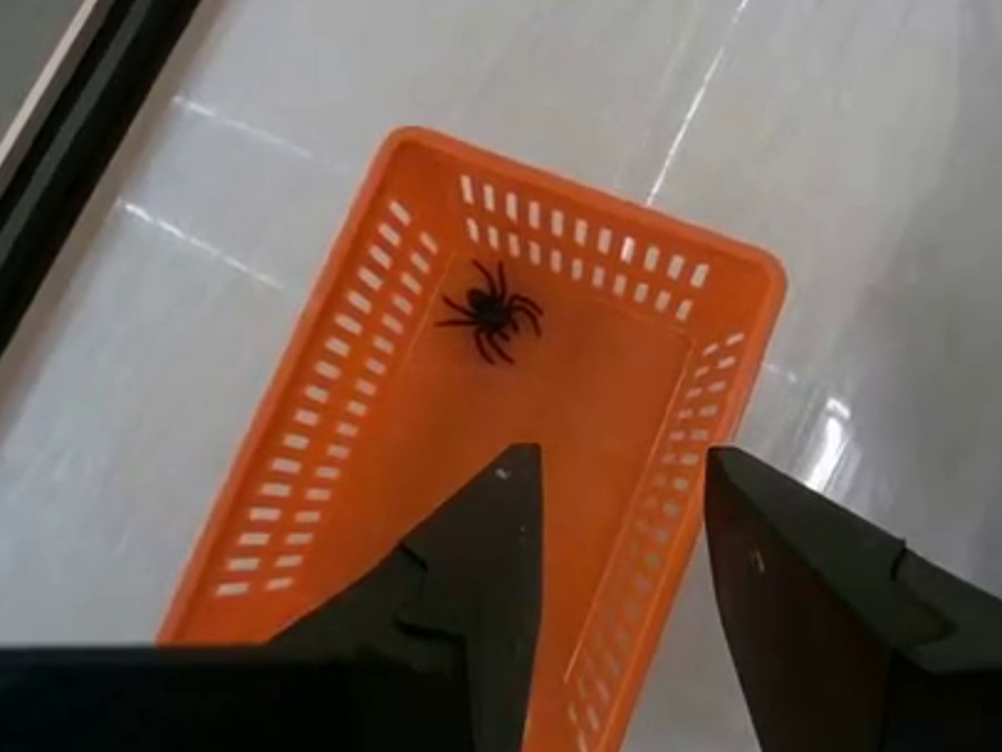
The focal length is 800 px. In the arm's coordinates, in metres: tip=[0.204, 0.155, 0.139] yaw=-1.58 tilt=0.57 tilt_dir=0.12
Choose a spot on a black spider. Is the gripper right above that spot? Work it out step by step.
Black spider: at (493, 310)
Spot straight below the gripper: (627, 502)
Error right in the image ≈ -0.042 m
Error up in the image ≈ 0.061 m
Image right, in the arm's axes = (cos(yaw), sin(yaw)) = (cos(-1.58), sin(-1.58)) = (-0.009, -1.000)
Image up, in the arm's axes = (-sin(yaw), cos(yaw)) = (1.000, -0.009)
Move = error right · image right + error up · image up = -0.042 · (-0.009, -1.000) + 0.061 · (1.000, -0.009) = (0.061, 0.041) m
Target = tip + move = (0.204, 0.155) + (0.061, 0.041) = (0.265, 0.196) m
Length of the move = √(0.061² + 0.041²) = 0.073 m
Lined up (within 0.02 m)? 0.073 ≥ 0.02, so no
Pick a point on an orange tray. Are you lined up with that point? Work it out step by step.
Orange tray: at (389, 411)
Spot straight below the gripper: (627, 502)
Error right in the image ≈ -0.074 m
Error up in the image ≈ 0.028 m
Image right, in the arm's axes = (cos(yaw), sin(yaw)) = (cos(-1.58), sin(-1.58)) = (-0.009, -1.000)
Image up, in the arm's axes = (-sin(yaw), cos(yaw)) = (1.000, -0.009)
Move = error right · image right + error up · image up = -0.074 · (-0.009, -1.000) + 0.028 · (1.000, -0.009) = (0.029, 0.074) m
Target = tip + move = (0.204, 0.155) + (0.029, 0.074) = (0.233, 0.229) m
Length of the move = √(0.029² + 0.074²) = 0.079 m
Lined up (within 0.02 m)? 0.079 ≥ 0.02, so no
